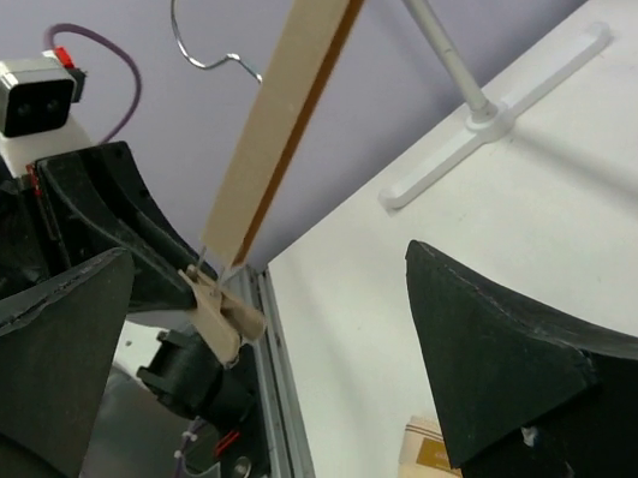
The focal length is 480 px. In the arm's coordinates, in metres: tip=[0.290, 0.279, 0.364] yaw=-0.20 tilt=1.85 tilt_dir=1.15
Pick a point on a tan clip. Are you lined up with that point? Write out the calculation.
Tan clip: at (222, 318)
Going straight down, the gripper lands: below the image
Gap right in the image ≈ -0.078 m
Gap up in the image ≈ 0.067 m
Image right, in the arm's axes = (cos(yaw), sin(yaw)) = (cos(-0.20), sin(-0.20)) = (0.980, -0.199)
Image up, in the arm's axes = (-sin(yaw), cos(yaw)) = (0.199, 0.980)
Move = gap right × image right + gap up × image up = -0.078 × (0.980, -0.199) + 0.067 × (0.199, 0.980) = (-0.063, 0.081) m
Goal = tip + move = (0.290, 0.279) + (-0.063, 0.081) = (0.227, 0.360) m
Distance to move = √((-0.063)² + 0.081²) = 0.103 m
Lined up (within 0.02 m)? 0.103 ≥ 0.02, so no
